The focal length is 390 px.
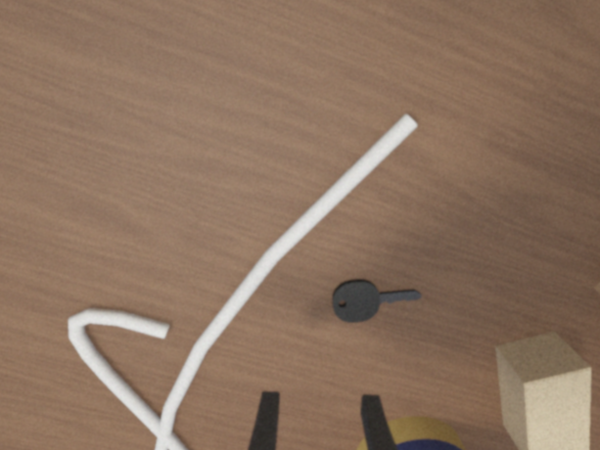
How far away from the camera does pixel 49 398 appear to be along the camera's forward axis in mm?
208

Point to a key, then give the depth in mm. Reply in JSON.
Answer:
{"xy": [365, 299], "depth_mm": 189}

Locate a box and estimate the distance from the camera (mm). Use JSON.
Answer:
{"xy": [545, 397], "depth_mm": 184}

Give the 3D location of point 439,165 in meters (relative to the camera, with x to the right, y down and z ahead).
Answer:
(0.061, -0.026, 0.169)

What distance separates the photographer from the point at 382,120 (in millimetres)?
161

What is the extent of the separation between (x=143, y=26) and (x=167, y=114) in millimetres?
32

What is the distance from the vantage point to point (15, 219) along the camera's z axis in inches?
6.69

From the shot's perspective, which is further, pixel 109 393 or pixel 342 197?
pixel 109 393

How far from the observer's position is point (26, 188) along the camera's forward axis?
0.17 metres

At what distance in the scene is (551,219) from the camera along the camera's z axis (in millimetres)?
181

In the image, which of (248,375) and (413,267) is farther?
(248,375)

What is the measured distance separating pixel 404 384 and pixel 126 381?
0.491 ft

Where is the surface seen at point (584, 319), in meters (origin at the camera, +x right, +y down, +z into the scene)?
(0.150, 0.050, 0.203)

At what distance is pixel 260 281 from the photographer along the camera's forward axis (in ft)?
0.59

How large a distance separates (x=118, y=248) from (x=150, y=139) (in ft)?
0.17

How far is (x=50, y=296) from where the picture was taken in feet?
0.61

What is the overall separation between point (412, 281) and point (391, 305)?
0.055ft

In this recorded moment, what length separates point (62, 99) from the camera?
0.500 ft
